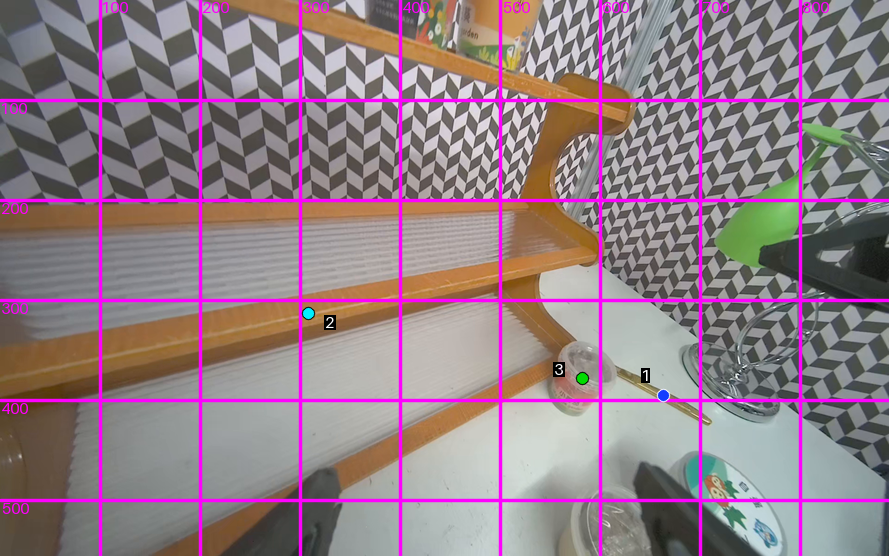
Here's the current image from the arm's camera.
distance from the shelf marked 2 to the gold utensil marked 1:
19.0 inches
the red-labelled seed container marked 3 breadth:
3.4 inches
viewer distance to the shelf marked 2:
7.7 inches
